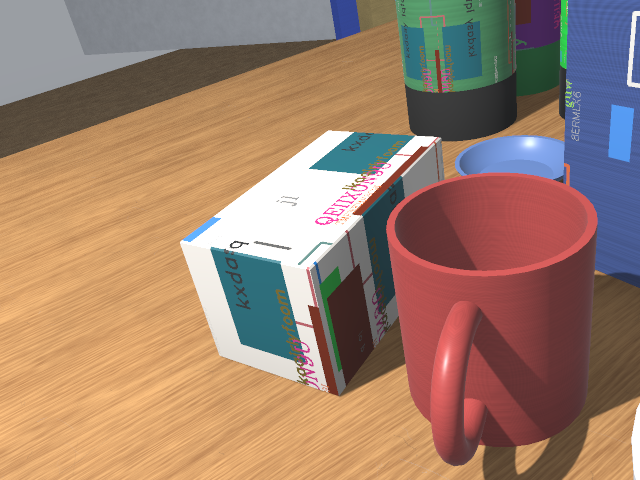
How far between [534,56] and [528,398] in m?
0.383

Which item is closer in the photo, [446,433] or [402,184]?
[446,433]

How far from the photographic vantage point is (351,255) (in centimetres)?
25.5

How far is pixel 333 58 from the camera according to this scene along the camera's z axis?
758 millimetres

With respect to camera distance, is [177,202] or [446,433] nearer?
[446,433]

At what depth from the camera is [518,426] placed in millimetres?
221

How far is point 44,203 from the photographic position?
1.706 feet

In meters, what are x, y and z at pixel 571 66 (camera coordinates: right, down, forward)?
(0.112, -0.077, 0.269)

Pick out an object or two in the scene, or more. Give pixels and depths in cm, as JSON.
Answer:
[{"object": "bowl", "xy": [514, 157], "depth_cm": 42.1}, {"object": "mug", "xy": [506, 307], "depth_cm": 19.4}]

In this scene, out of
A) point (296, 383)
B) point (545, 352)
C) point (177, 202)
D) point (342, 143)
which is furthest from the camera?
point (177, 202)

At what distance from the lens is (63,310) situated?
367 millimetres

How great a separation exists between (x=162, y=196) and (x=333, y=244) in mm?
280

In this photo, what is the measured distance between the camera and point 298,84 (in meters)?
0.688

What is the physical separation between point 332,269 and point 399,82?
0.429 m

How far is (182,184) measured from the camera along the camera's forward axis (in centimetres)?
50.1

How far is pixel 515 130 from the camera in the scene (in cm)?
47.2

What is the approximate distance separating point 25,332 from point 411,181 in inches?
9.43

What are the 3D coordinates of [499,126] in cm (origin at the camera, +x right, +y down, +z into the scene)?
(14.0, -8.9, 47.2)
